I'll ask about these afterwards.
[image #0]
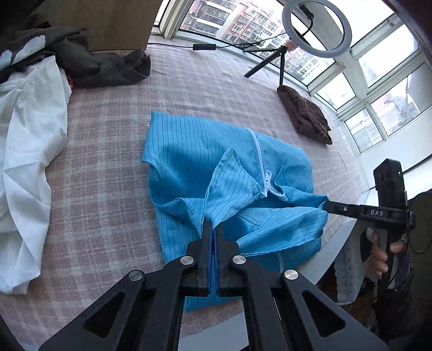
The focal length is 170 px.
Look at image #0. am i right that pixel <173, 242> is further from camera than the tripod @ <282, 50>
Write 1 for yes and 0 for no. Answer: 0
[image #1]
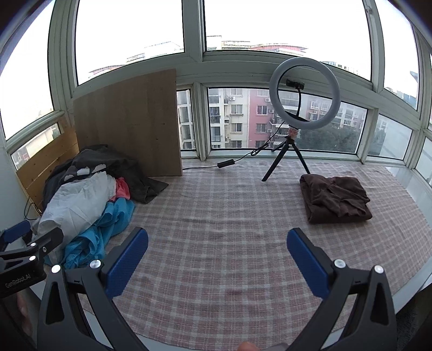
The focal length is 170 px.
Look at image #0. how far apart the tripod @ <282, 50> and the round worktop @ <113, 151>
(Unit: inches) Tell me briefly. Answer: roughly 22.8 inches
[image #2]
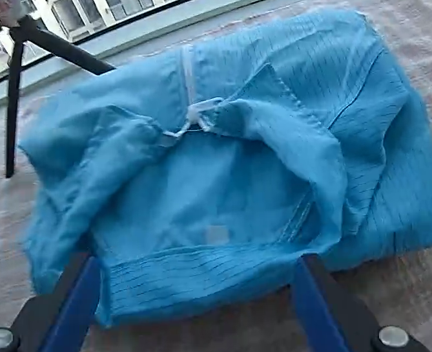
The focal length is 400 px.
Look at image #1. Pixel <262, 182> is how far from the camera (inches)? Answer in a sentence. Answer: The camera is 22.5 inches from pixel <262, 182>.
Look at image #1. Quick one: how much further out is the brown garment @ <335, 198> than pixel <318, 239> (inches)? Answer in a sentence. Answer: It's 2.4 inches farther away.
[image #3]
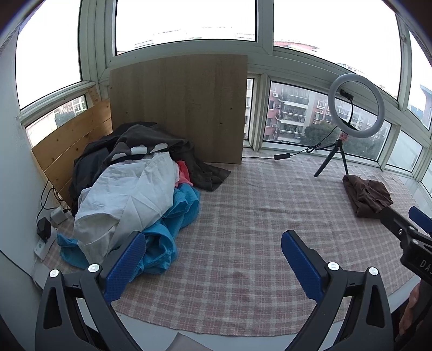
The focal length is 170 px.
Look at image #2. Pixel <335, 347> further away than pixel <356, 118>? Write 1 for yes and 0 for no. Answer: 0
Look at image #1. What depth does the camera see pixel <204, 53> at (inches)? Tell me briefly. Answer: Approximately 18.8 inches.
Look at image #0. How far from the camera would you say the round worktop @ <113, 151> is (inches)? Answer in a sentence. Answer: The camera is 7.1 inches from the round worktop @ <113, 151>.
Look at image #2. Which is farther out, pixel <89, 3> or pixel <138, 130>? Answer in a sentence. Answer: I'd go with pixel <89, 3>.
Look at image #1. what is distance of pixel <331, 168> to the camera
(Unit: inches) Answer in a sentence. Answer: I'd say 24.9 inches.
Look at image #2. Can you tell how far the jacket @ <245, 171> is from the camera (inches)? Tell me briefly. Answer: 11.4 inches.
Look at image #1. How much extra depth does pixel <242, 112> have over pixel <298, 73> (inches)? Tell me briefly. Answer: 8.0 inches behind.
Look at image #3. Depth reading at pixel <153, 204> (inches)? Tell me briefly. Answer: Looks like 12.7 inches.
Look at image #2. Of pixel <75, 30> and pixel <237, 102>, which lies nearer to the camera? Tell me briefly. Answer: Should be pixel <237, 102>.
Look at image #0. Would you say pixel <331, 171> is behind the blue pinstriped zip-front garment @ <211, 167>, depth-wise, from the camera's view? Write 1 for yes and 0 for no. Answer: 1
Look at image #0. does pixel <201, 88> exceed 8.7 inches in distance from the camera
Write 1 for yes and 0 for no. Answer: 1
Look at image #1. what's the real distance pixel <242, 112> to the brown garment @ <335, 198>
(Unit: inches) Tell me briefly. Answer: Roughly 19.1 inches.
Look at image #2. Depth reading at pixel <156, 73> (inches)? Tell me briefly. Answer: Roughly 13.6 inches.
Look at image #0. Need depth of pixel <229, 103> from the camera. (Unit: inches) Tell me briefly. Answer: Looks like 12.9 inches.
